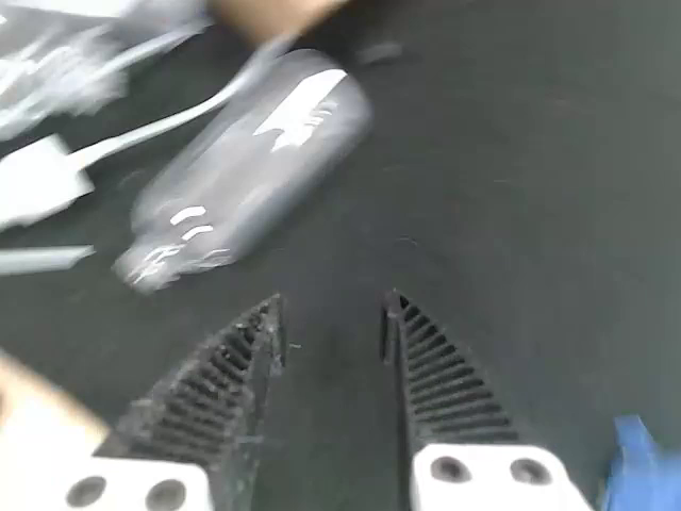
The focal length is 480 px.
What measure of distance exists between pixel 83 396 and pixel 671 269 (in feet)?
1.306

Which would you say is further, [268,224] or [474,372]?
[268,224]

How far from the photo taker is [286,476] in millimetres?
248

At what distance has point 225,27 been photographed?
21.9 centimetres

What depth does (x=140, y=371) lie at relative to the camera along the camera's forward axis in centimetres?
21.6

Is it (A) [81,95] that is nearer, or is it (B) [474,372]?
(B) [474,372]

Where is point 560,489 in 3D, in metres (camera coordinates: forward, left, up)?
(0.075, -0.035, -0.037)

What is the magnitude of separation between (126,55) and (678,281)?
1.320ft

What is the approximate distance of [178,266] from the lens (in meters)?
0.210

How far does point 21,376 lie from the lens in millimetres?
198

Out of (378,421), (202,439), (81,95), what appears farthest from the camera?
(378,421)

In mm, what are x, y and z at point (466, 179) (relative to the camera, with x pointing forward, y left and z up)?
(273, -75, 40)

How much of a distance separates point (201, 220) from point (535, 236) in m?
0.204

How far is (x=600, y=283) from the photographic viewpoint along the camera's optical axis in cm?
33.0

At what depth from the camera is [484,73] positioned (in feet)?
0.888

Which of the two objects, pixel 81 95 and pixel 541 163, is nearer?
pixel 81 95

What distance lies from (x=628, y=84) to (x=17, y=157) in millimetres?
353

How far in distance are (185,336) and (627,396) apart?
31.6cm

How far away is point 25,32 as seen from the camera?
0.173 m

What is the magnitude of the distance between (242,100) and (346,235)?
0.083 m

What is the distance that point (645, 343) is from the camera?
1.165 feet

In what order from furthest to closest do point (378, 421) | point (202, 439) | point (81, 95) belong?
point (378, 421)
point (81, 95)
point (202, 439)

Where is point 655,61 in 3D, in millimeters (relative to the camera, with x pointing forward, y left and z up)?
(333, -223, 131)
